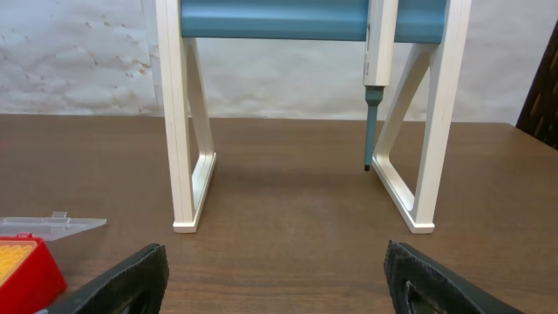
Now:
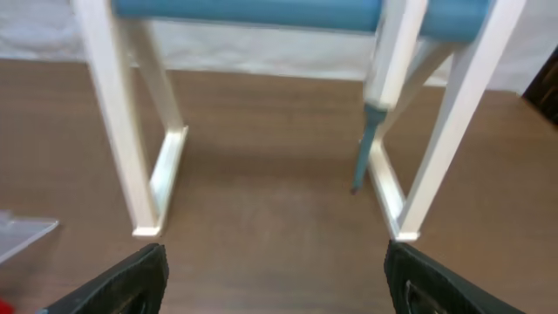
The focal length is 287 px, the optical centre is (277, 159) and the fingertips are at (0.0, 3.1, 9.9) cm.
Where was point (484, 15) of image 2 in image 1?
[443, 22]
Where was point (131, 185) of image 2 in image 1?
[178, 178]
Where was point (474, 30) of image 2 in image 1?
[439, 33]
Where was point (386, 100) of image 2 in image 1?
[382, 79]
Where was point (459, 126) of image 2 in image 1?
[444, 117]
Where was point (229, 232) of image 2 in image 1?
[257, 228]
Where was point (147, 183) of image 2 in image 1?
[190, 180]
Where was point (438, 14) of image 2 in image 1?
[407, 23]
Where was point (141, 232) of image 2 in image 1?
[181, 224]
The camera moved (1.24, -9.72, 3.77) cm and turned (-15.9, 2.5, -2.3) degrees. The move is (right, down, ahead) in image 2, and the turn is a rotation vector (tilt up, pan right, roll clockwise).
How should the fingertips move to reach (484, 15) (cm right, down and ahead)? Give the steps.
Match in image 1: (443, 22)
Lens distortion: small
Without the rotation = (443, 22) rotated by (15.9, -2.5, 2.3) degrees = (465, -80)
Shift in y = -80 - 15 = -95 px
Pixels from centre = -80 - 159 = -239 px
Depth = (focal length * move down - pixels from centre * move ahead) / shift = (287 * (-9.72) - (-239) * 3.77) / (-95) = (-2789.64 - (-901.03)) / (-95) = -1888.61 / (-95) = 19.9 cm
Right of the camera ≈ 14.5 cm
Down from the camera ≈ -10.1 cm
Offset = (right, down, depth) - fingertips = (14.5, -10.1, 19.9) - (0.0, 3.1, 9.9) = (14.5, -13.2, 10.0) cm
If I closed now, would that point be between the fingertips? no
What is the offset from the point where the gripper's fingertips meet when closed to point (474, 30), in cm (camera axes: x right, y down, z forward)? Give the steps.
Match in image 1: (439, 33)
Lens distortion: small
Without the rotation = (439, 33) rotated by (15.9, -2.5, 2.3) degrees = (457, -65)
Shift in y = -65 - 30 = -95 px
Pixels from centre = -65 - 159 = -224 px
Depth = (focal length * move down - pixels from centre * move ahead) / shift = (287 * (-9.72) - (-224) * 3.77) / (-95) = (-2789.64 - (-844.48)) / (-95) = -1945.16 / (-95) = 20.5 cm
Right of the camera ≈ 14.3 cm
Down from the camera ≈ -9.3 cm
Offset = (right, down, depth) - fingertips = (14.3, -9.3, 20.5) - (0.0, 3.1, 9.9) = (14.3, -12.4, 10.6) cm
If I closed now, would that point be between the fingertips? no
